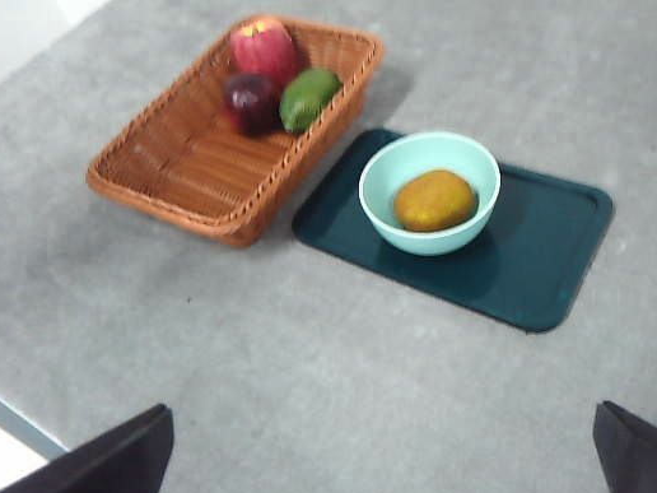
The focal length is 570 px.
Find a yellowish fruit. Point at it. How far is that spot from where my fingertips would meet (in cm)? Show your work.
Where the fingertips would meet: pixel (387, 421), depth ≈ 12.3 cm
Yellowish fruit: pixel (436, 198), depth ≈ 48.8 cm
Forward = object depth - fingertip depth = 48.8 - 12.3 = 36.5 cm
Right of the fingertips ≈ 4.4 cm
Down from the fingertips ≈ -10.3 cm
Total distance = sqrt(forward^2 + right^2 + down^2) = sqrt(36.5^2 + 4.4^2 + (-10.3)^2) = 38.2 cm
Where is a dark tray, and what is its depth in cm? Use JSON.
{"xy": [545, 254], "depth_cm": 49.5}
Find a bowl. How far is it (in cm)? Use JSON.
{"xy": [385, 209], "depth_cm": 51.2}
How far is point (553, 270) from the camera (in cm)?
48.5
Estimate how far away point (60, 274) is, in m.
0.56
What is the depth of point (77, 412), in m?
0.47
